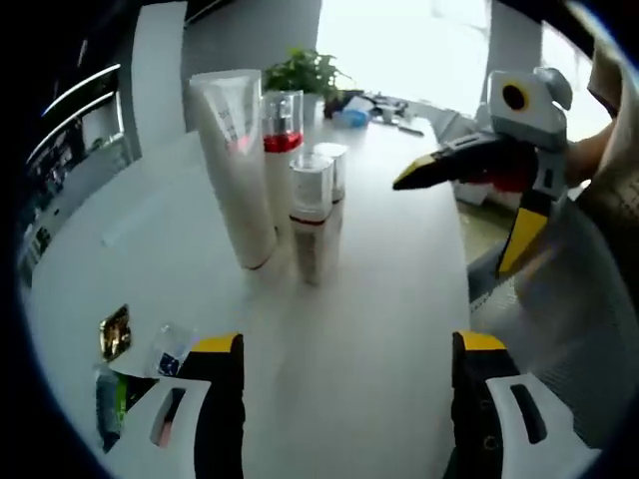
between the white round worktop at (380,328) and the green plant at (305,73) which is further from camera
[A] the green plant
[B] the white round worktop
[A] the green plant

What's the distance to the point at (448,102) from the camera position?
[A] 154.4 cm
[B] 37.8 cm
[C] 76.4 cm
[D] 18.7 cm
[A] 154.4 cm

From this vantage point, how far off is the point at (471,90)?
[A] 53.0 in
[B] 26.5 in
[A] 53.0 in

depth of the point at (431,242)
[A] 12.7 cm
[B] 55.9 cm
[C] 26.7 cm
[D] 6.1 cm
[C] 26.7 cm

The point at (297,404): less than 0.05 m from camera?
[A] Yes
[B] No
[B] No

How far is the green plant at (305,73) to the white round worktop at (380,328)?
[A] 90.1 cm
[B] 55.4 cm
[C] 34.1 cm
[A] 90.1 cm

